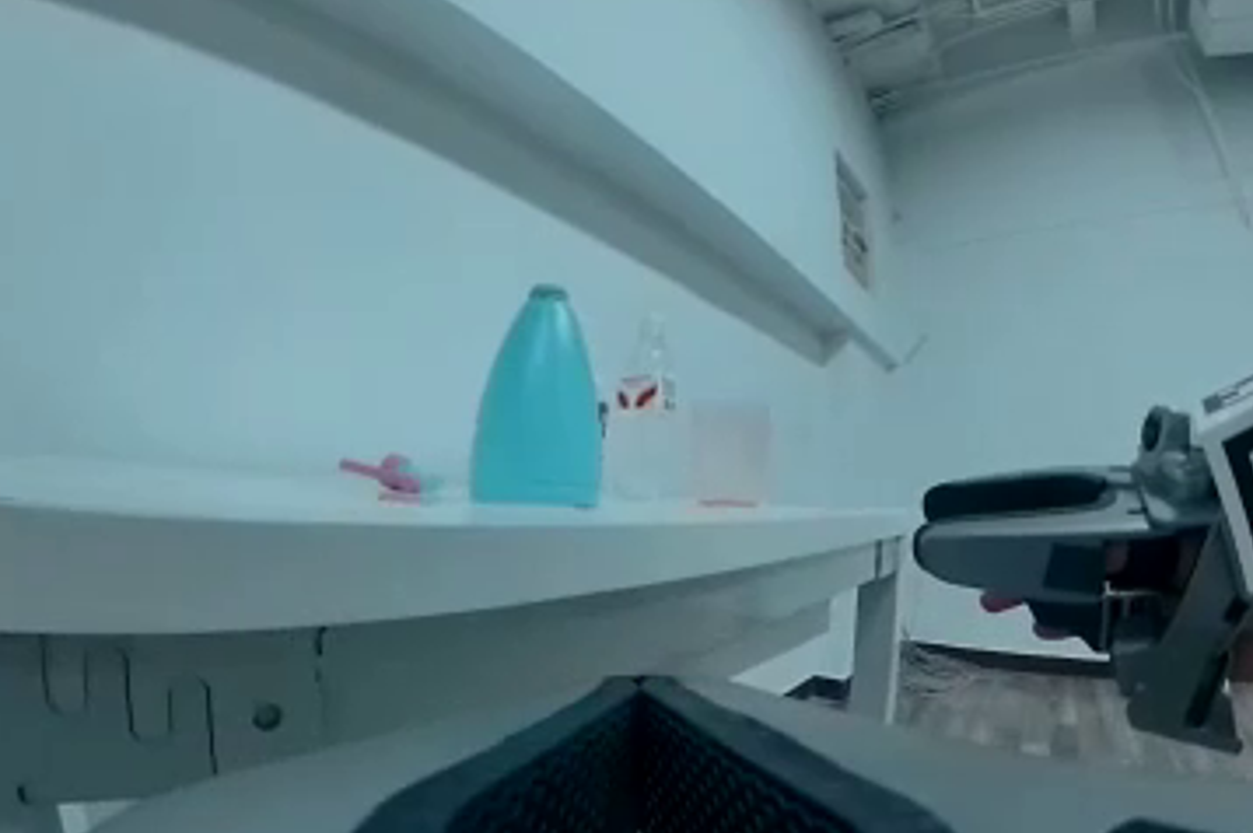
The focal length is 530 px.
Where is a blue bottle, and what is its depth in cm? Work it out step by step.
Position in the image: (537, 397)
Edges: (485, 392), (600, 398)
Apparent size = √((600 - 485)² + (398 - 392)²) = 115 px
Physical size ≈ 7.1 cm
Depth = focal length × physical size / apparent size = 530 × 7.1 / 115 = 32.7 cm
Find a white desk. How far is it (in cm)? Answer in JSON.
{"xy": [215, 533], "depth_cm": 8.9}
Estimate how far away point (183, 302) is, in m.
0.541
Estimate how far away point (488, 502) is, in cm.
29.5
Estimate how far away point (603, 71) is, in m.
0.924
